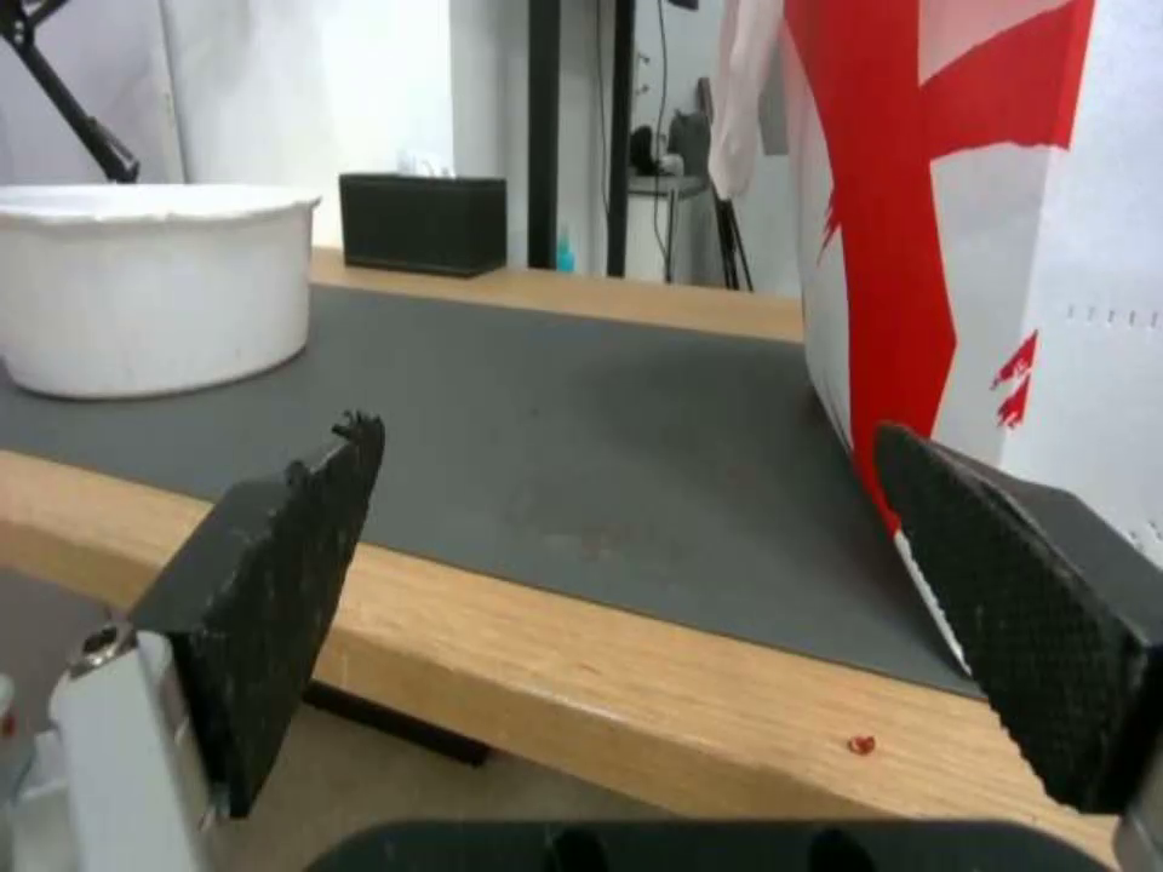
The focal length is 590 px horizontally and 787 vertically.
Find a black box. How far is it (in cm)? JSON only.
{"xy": [406, 222], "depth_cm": 80.6}
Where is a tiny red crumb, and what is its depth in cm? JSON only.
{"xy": [861, 746], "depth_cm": 20.2}
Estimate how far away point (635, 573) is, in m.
0.266
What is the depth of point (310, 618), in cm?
9.4
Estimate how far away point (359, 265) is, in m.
0.844
